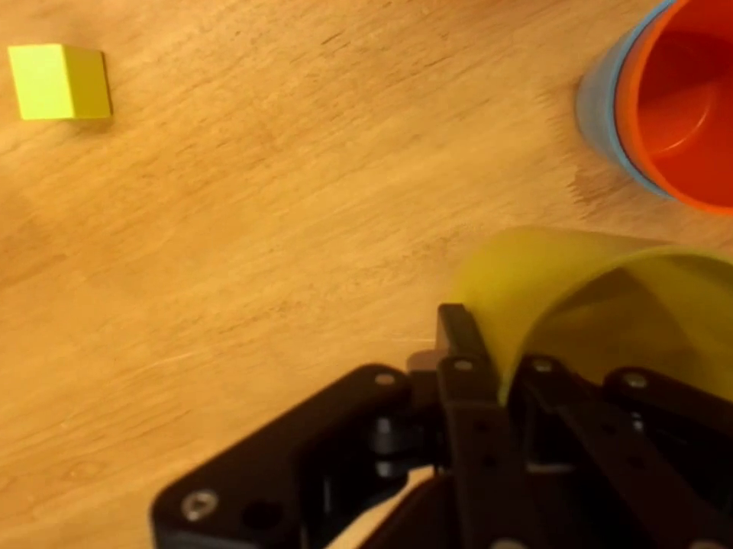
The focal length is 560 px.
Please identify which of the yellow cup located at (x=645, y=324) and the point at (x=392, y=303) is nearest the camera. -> the yellow cup located at (x=645, y=324)
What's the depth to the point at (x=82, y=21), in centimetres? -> 28.9 cm
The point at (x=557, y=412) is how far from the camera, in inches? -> 4.1 in
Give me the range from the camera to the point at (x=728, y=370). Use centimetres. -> 16.0 cm
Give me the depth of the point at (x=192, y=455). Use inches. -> 14.0 in
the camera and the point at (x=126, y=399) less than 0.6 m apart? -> yes
